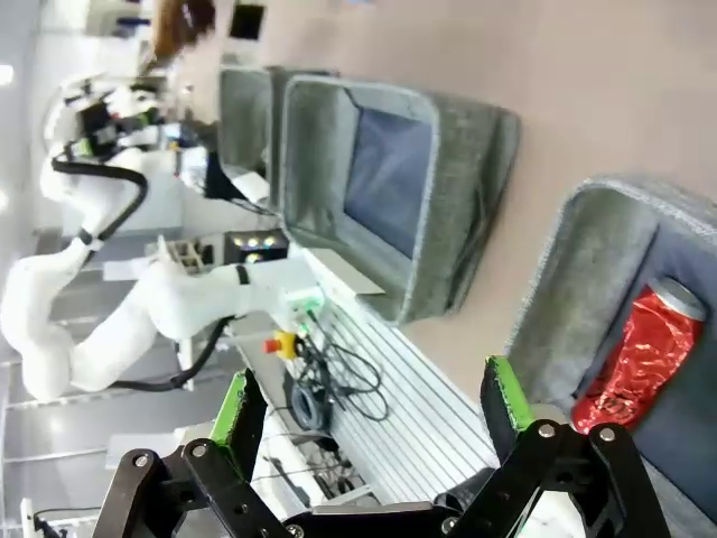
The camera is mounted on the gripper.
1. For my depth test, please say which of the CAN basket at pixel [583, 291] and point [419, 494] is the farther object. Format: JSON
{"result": "point [419, 494]"}
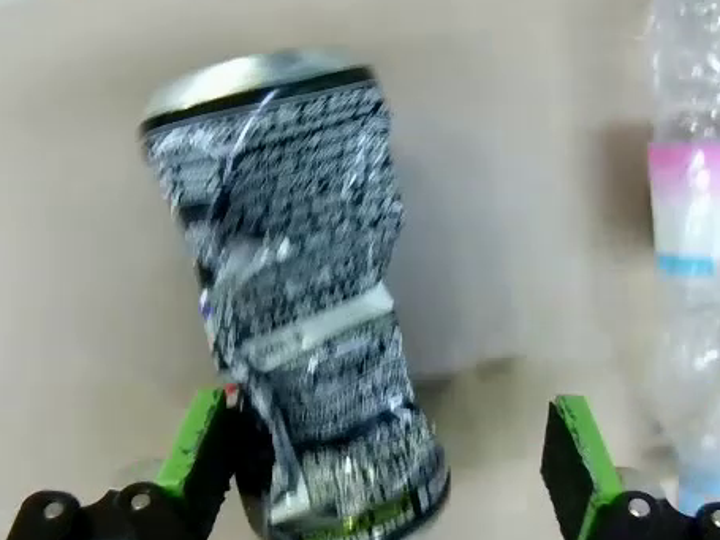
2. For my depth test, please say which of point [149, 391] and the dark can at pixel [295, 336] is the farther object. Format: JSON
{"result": "point [149, 391]"}
